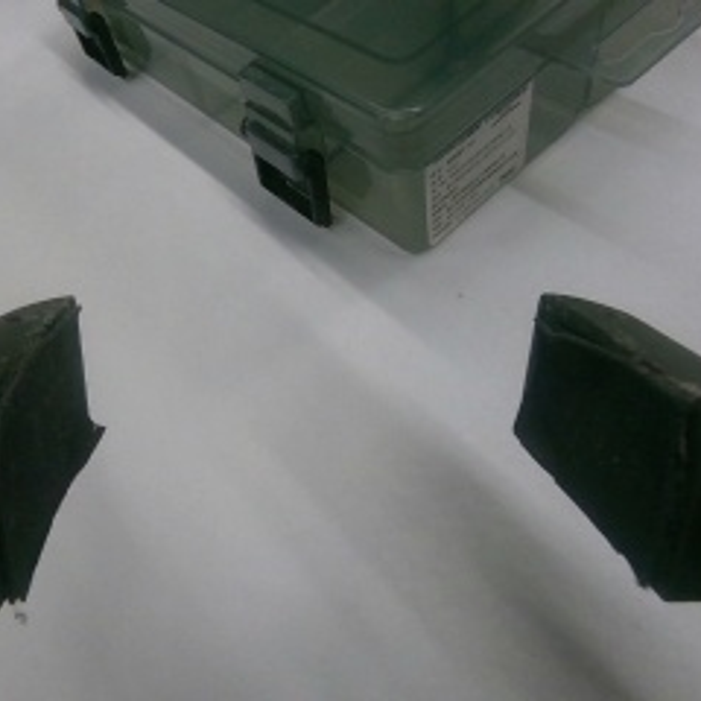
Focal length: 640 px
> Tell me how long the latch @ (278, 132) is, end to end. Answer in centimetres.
3.9 cm.
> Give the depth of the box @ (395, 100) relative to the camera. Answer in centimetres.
12.9 cm.
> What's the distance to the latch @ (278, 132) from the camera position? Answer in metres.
0.156 m.
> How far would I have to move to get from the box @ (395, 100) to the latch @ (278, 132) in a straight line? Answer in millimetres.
35 mm.
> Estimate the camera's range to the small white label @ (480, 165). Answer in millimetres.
151 mm.
